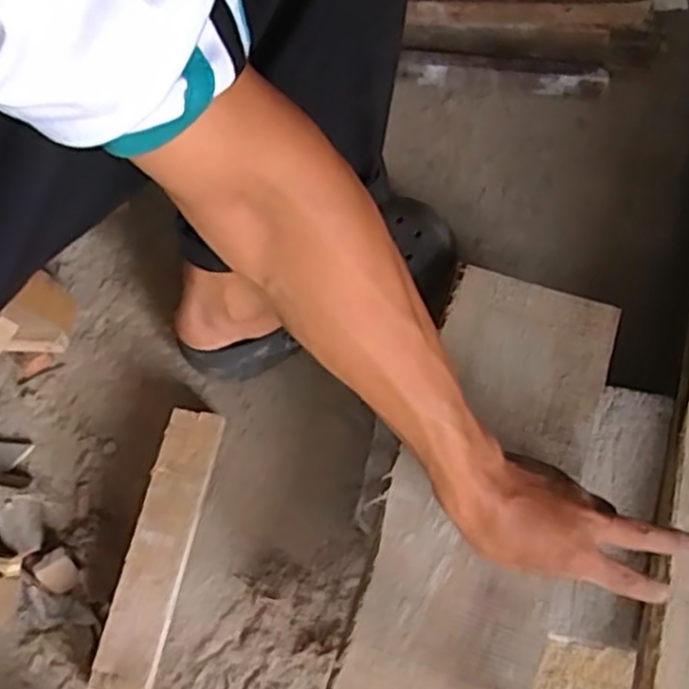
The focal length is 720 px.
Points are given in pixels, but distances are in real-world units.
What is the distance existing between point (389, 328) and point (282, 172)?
0.10 m

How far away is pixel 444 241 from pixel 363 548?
11.09 inches

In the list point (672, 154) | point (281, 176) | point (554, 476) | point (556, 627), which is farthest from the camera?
point (672, 154)

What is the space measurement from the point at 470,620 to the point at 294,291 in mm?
326

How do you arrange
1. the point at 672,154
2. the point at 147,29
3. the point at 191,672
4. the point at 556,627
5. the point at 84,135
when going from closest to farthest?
the point at 147,29 < the point at 84,135 < the point at 556,627 < the point at 191,672 < the point at 672,154

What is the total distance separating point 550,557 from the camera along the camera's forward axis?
0.46m

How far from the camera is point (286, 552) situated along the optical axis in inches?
25.74

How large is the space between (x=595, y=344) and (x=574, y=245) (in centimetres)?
19.7

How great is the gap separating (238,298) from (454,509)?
24.2cm

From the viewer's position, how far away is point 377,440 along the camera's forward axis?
24.44 inches

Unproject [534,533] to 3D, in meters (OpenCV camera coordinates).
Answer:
(0.122, 0.118, 0.459)

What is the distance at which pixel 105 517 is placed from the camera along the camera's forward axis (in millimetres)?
671

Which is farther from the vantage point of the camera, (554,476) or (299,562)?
(299,562)

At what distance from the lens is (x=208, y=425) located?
2.146 feet

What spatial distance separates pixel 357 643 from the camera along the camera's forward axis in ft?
1.80

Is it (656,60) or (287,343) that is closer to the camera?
(287,343)

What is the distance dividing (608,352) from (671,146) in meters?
0.27

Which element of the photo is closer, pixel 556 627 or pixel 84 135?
pixel 84 135

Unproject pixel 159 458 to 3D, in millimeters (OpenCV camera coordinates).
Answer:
(-159, 96, 642)

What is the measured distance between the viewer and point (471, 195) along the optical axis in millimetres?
735

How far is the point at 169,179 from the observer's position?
11.86 inches

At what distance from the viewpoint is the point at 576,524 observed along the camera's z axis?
45.8cm

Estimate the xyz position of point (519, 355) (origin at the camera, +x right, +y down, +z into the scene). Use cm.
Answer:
(14.8, 0.8, 59.7)
